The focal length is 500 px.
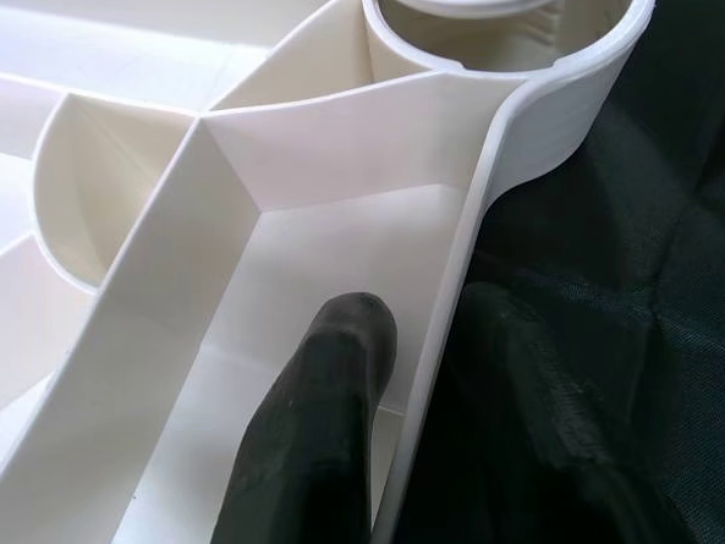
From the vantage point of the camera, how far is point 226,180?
0.400ft

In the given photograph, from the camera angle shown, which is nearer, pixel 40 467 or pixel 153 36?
pixel 40 467

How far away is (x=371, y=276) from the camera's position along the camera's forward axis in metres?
0.123

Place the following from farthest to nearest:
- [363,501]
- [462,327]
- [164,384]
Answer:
1. [164,384]
2. [462,327]
3. [363,501]

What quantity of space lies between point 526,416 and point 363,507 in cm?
2.3

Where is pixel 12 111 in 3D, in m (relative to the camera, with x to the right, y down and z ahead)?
(-0.094, -0.043, 0.133)

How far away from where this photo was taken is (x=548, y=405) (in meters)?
0.059

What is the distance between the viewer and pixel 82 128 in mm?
119

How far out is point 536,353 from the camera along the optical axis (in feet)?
0.224

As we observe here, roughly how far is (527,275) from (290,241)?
0.204ft

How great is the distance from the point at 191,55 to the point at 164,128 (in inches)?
2.73

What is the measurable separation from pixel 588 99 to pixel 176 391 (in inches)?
4.53

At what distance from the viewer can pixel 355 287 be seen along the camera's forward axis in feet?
0.402

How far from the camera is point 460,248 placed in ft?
0.256

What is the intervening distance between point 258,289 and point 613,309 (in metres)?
0.084

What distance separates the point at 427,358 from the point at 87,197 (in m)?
0.096

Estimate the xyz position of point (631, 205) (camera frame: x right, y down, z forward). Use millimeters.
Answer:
(62, -15, 110)

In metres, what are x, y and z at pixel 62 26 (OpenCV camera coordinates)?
(-0.111, -0.091, 0.182)

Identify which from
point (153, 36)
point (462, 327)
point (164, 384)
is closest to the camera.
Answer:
point (462, 327)

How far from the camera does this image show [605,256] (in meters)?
0.106

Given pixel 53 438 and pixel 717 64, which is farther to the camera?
pixel 717 64

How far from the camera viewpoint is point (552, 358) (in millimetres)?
68
